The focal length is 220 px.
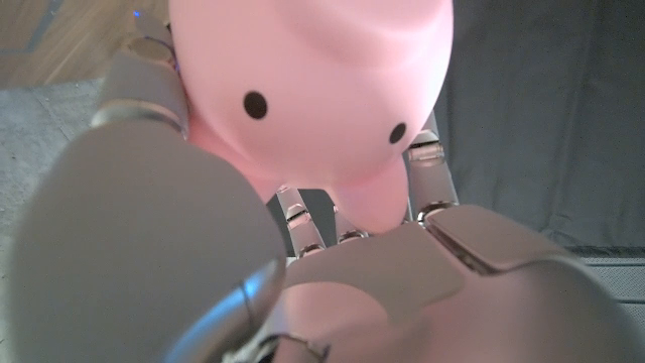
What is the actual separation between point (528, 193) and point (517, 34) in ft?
1.038

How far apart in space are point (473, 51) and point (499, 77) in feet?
0.229

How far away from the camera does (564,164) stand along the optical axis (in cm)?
47.0

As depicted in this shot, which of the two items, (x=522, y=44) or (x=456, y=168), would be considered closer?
(x=522, y=44)

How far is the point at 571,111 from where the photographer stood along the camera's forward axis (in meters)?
0.427

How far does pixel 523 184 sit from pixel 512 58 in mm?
257

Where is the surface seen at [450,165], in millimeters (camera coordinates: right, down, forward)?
(326, -48, 547)

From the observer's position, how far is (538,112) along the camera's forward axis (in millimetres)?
445

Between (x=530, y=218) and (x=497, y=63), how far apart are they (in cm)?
35.4

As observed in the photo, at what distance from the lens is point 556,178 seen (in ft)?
1.596

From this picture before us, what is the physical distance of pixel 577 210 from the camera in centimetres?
50.0

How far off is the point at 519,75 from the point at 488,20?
0.113m

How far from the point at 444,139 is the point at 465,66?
5.59 inches

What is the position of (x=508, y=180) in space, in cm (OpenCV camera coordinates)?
(44.4, -1.4, 52.1)

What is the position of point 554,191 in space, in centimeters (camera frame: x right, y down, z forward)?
(52.8, 0.7, 49.9)

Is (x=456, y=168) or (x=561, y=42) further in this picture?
(x=456, y=168)

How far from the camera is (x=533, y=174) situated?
19.61 inches

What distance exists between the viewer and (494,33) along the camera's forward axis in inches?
16.11

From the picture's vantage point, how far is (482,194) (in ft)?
1.821

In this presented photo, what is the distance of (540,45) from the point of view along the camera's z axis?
1.305ft

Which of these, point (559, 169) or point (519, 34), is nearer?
point (519, 34)
